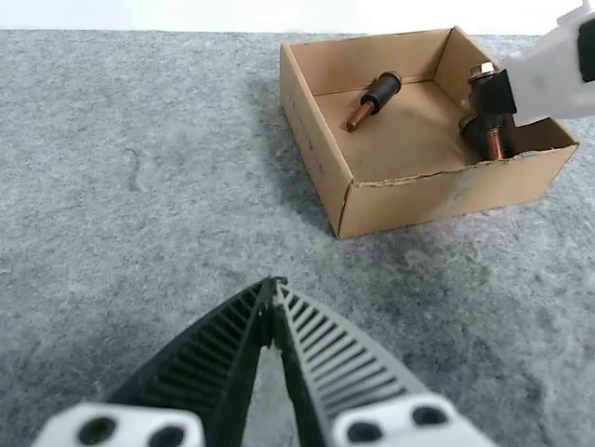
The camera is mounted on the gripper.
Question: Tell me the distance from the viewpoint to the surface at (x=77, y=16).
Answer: approx. 40.3 cm

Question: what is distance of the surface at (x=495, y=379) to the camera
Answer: approx. 21.0 cm

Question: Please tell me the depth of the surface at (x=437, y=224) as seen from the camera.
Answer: approx. 27.2 cm

